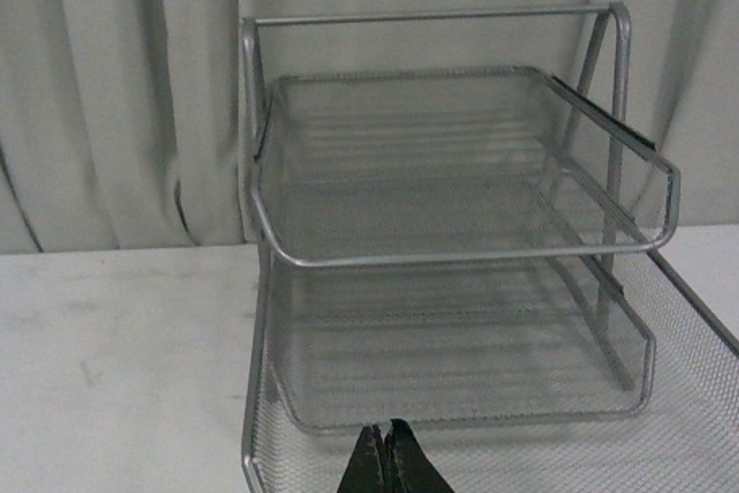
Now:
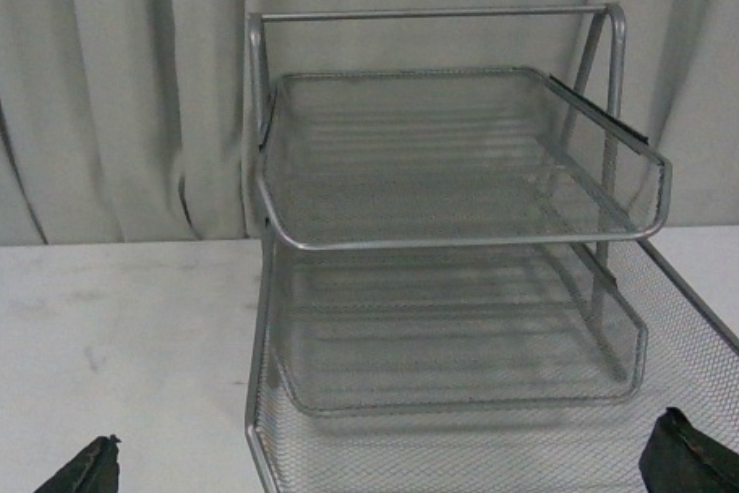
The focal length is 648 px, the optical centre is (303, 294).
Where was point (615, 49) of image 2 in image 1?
[619, 49]
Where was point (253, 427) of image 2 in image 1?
[250, 457]
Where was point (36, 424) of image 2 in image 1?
[31, 442]
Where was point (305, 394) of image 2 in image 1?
[304, 412]
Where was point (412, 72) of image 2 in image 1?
[411, 73]
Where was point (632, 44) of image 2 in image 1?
[636, 42]
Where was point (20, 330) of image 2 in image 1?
[14, 342]
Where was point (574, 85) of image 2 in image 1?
[577, 85]
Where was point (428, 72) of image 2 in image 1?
[427, 73]
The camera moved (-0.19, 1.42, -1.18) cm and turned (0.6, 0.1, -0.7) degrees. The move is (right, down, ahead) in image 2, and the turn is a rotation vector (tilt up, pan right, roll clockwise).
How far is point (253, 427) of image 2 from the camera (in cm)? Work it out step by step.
Match in image 1: (250, 457)
Lens distortion: small
Without the rotation = (250, 457) rotated by (-0.6, -0.1, 0.7) degrees = (247, 464)
Parallax in y = 464 − 427 = 37 px
Pixels from centre = 464 − 294 = 170 px
Depth = (focal length × move down − pixels from centre × move ahead) ÷ parallax = (648 × 1.42 − 170 × (-1.18)) ÷ 37 = (920.16 − (-200.6)) ÷ 37 = 1120.76 ÷ 37 = 30.3 cm
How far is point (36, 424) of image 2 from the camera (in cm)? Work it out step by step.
Match in image 1: (31, 442)
Lens distortion: small
Without the rotation = (31, 442) rotated by (-0.6, -0.1, 0.7) degrees = (27, 446)
Parallax in y = 446 − 424 = 22 px
Pixels from centre = 446 − 294 = 152 px
Depth = (focal length × move down − pixels from centre × move ahead) ÷ parallax = (648 × 1.42 − 152 × (-1.18)) ÷ 22 = (920.16 − (-179.36)) ÷ 22 = 1099.52 ÷ 22 = 50.0 cm
